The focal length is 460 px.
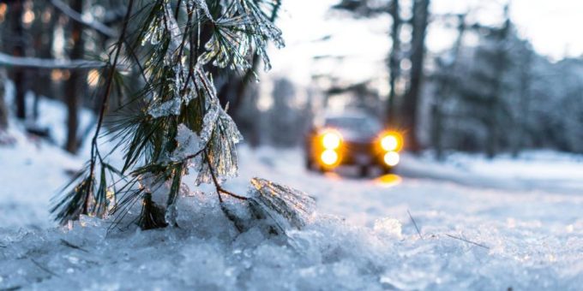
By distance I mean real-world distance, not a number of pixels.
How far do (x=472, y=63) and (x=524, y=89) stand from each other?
6382 mm

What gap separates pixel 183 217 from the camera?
1.60 m

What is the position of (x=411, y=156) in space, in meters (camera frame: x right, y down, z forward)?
(4.07, 0.36, 15.59)

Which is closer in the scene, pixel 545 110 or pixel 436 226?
pixel 436 226

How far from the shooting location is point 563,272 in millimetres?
1220

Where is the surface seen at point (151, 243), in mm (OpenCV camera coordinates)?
(-455, 318, 1487)

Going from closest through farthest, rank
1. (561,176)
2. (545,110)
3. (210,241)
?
1. (210,241)
2. (561,176)
3. (545,110)

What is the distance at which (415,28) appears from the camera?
16.6m

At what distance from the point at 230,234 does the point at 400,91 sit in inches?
892

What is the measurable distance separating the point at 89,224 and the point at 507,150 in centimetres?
4799

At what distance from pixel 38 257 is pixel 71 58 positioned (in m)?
5.33

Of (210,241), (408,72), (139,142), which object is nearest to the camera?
(210,241)

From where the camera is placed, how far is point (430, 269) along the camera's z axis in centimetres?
120

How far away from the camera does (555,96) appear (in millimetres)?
38969

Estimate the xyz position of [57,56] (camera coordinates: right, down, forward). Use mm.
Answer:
(-9324, -3541, 18297)

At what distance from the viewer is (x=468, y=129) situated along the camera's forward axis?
3719cm

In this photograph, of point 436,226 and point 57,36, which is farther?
point 57,36

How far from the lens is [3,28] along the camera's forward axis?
8.88 metres

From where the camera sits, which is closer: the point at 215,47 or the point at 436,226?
the point at 215,47

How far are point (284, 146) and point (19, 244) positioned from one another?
65990 mm

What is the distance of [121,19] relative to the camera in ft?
20.6

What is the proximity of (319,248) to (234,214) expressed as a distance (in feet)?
1.21

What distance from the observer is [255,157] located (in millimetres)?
16281
